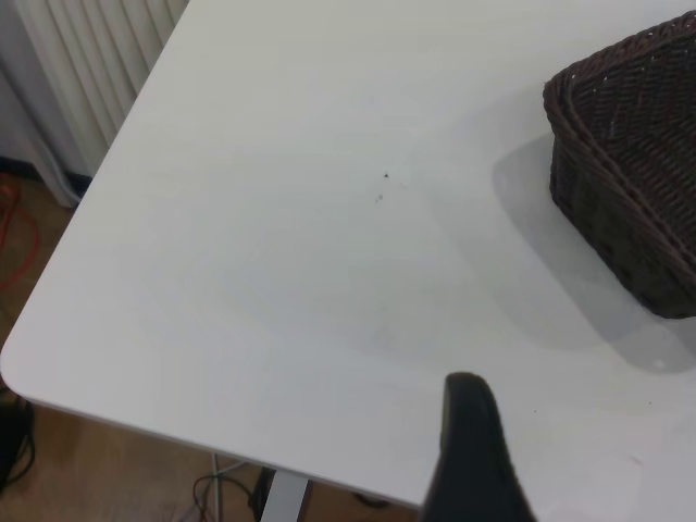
1. Find the distance between the point at 47,463 and the point at 581,226. (Unit: mm)
1075 mm
2. If I'm looking through this camera, how far away is the point at 47,463 (mm)?
1197 mm
3. From the viewpoint of this shot, is the point at 465,47 under 400 mm away? Reply YES or NO.
NO
4. How far is the point at 165,457 from where the picture was taken (mm)?
1204 mm
5. What's the z-distance of the point at 581,226 from the camera (mm)?
484 mm
6. which is nearer, the point at 169,62 or the point at 386,319
The point at 386,319
7. Depth of the point at 346,281 from the viewer (mm)?
473 mm
